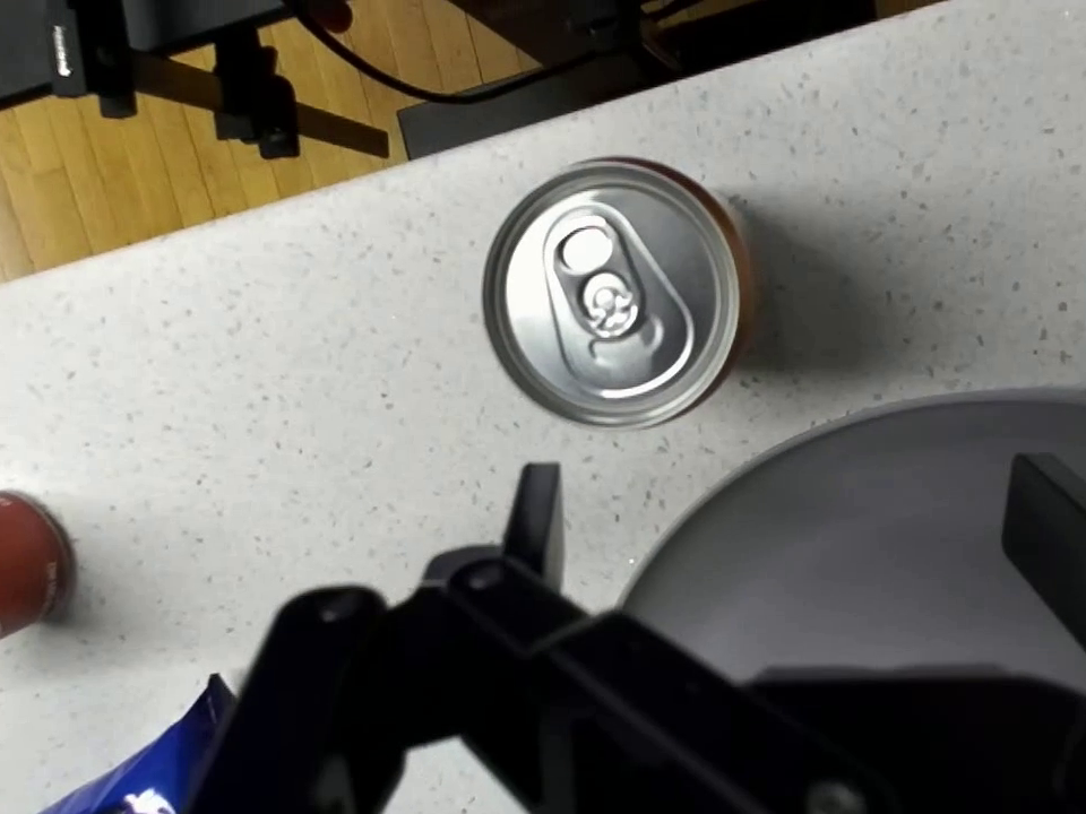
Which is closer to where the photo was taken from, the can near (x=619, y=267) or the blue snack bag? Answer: the can
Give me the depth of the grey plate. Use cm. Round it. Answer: about 27cm
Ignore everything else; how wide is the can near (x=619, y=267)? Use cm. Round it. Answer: about 6cm
